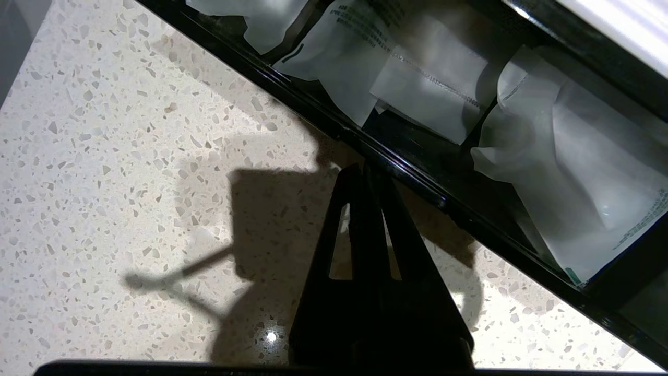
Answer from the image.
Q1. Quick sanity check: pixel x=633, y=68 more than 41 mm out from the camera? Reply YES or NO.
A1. YES

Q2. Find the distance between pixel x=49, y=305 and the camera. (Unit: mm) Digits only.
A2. 181

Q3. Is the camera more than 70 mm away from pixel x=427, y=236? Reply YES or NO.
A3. YES

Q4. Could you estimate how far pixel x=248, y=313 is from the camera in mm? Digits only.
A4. 173

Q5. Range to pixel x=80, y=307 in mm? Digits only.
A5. 180

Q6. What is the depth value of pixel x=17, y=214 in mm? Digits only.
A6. 174

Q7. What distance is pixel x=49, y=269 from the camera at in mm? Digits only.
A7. 178

